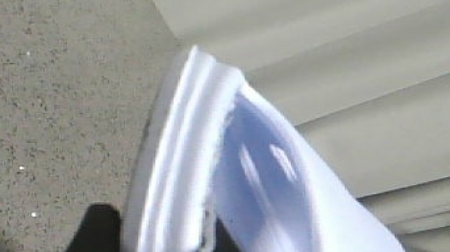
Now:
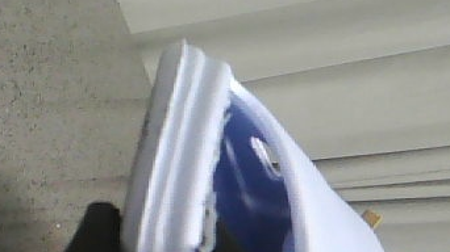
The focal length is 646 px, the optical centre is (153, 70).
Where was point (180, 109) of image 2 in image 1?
moved
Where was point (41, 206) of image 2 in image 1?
out of view
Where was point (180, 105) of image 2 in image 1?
moved
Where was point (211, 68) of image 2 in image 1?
moved
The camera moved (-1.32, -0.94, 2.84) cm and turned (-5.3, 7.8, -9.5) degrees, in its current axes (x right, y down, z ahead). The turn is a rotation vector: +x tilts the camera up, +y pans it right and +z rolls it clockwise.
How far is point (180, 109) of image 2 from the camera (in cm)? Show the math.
Match in image 1: it moved, so can't triangulate
Depth ≈ 10.6 cm
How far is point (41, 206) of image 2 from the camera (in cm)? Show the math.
Match in image 1: out of view, so can't triangulate
Depth ≈ 46.5 cm
